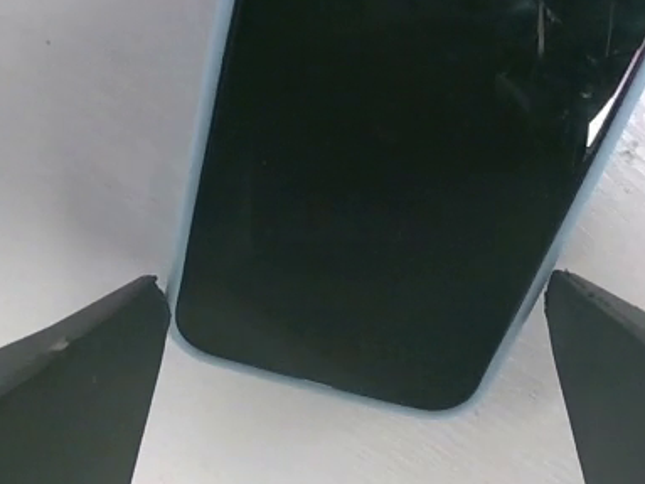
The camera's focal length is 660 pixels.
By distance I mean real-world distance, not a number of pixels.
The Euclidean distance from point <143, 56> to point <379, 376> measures 3.5 inches.
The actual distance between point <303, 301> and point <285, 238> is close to 0.6 inches.
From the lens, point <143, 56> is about 5.6 inches away.
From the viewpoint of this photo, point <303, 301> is 5.8 inches away.
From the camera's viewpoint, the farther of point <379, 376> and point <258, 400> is point <258, 400>.
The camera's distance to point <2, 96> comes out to 5.9 inches.
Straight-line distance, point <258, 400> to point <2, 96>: 3.9 inches.
